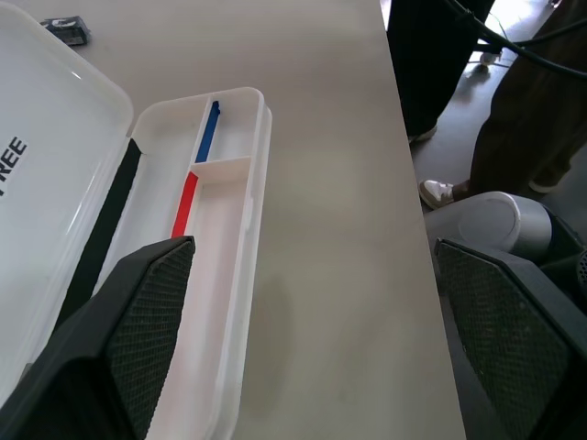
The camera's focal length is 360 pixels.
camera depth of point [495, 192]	40 cm
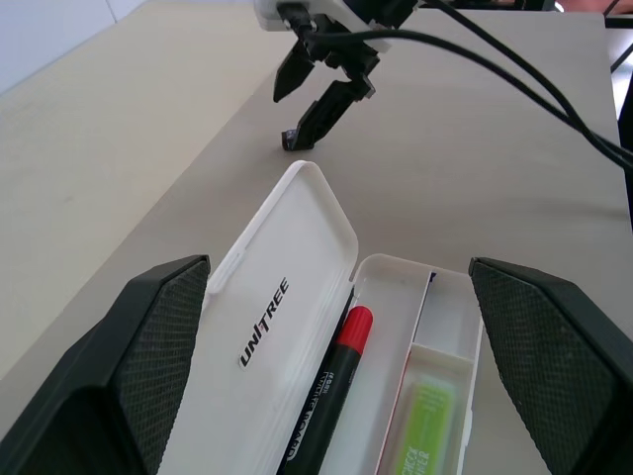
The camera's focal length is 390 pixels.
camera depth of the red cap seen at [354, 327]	25 cm
